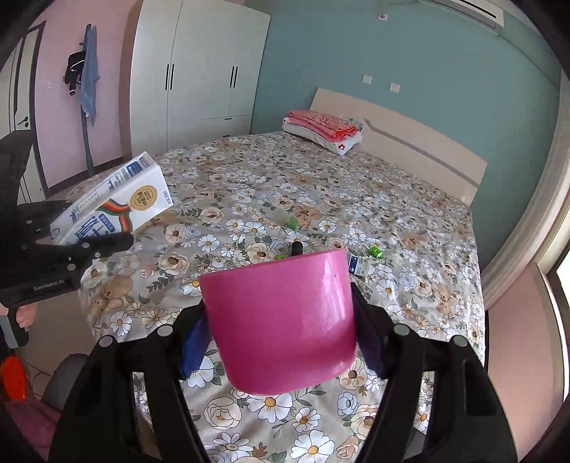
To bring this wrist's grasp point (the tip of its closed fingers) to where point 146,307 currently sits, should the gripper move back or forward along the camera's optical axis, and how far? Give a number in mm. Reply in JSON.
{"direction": "forward", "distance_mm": 269}

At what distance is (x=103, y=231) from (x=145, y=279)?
38.8 centimetres

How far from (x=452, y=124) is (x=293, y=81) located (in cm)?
169.3

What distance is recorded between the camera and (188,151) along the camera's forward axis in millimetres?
1130

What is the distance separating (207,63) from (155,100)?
26.24 inches

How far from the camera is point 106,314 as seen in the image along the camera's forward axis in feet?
1.148

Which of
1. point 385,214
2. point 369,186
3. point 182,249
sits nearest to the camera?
point 182,249

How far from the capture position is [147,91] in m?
1.366

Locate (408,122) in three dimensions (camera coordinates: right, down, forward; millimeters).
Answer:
(1088, -958, 1480)

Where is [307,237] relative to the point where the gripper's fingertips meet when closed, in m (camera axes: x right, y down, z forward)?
(0.078, -0.023, 0.575)

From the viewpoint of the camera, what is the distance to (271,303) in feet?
0.259

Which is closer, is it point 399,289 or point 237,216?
point 399,289

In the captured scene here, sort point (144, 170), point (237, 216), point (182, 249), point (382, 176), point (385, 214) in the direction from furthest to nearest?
point (382, 176)
point (385, 214)
point (237, 216)
point (182, 249)
point (144, 170)

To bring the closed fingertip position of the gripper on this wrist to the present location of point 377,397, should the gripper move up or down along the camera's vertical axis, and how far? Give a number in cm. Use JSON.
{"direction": "down", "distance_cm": 30.3}

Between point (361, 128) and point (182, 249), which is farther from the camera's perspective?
point (361, 128)

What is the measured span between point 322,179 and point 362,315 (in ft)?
3.664

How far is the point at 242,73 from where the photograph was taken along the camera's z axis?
2024mm

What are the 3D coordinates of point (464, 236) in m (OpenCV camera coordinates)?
(1.097, 0.019, 0.978)

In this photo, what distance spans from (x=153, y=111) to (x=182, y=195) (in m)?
1.512

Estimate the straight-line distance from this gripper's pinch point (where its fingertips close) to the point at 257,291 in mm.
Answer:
54

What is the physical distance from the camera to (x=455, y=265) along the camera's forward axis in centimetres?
72.9

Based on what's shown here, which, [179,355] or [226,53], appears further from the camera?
[226,53]

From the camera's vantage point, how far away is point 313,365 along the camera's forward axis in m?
0.079

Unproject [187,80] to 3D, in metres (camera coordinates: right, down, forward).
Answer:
(-0.935, -1.505, 1.603)

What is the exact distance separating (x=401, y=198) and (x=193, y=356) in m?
1.335

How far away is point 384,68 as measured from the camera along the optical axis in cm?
139.7

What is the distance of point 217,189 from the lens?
2.739ft
